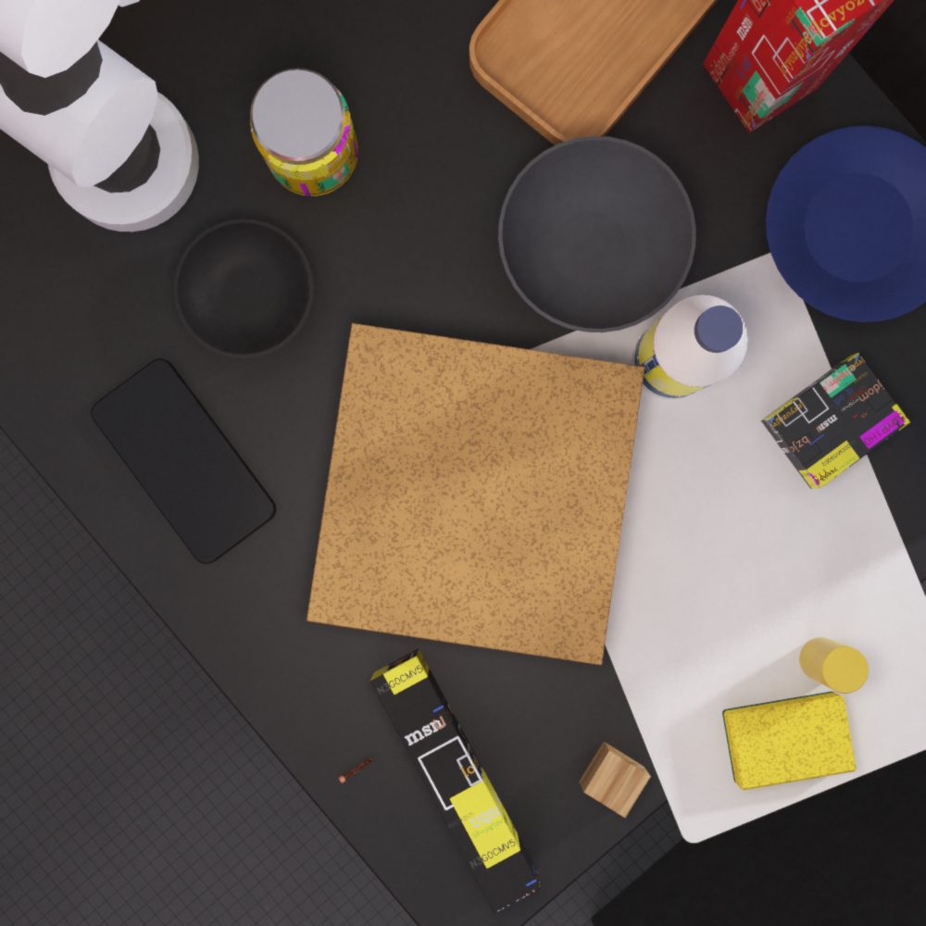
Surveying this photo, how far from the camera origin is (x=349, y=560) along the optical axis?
93.2 cm

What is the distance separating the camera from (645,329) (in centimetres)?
100.9

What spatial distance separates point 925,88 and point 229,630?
0.87 meters

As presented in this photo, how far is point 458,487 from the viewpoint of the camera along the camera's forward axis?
934mm

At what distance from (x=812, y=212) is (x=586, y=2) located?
252 millimetres

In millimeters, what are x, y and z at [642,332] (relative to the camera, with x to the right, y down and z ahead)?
(146, -106, 1009)

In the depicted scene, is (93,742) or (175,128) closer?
(175,128)

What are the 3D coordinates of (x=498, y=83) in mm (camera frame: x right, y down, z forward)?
(29, -310, 1012)

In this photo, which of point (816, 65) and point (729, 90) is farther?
point (729, 90)

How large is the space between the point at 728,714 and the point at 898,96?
2.350ft

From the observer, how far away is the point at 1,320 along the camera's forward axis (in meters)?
1.01

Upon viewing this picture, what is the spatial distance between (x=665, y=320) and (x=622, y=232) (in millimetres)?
163

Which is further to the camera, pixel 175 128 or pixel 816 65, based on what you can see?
pixel 175 128

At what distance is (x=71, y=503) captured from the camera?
100.4 cm

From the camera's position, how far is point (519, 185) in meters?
0.96

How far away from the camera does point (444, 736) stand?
3.113 ft

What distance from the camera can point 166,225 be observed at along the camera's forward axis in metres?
1.01

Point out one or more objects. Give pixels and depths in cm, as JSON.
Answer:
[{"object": "phone", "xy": [183, 461], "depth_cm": 99.7}, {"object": "sponge", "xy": [789, 740], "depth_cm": 97.3}]
